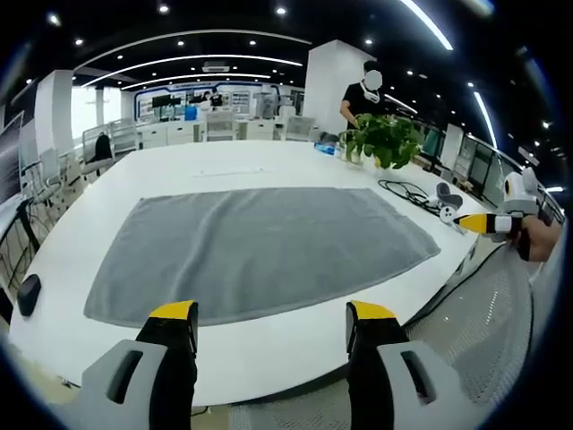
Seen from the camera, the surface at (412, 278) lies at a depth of 272 mm.
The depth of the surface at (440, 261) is 314 mm.
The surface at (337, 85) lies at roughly 2659 mm from the camera.
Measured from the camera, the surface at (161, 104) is 3976 mm away.
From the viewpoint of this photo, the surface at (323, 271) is 278 mm away.
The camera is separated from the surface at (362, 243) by 347 mm.
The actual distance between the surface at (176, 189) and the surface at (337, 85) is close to 3415 mm.
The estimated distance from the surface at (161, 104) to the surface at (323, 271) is 6131 mm.
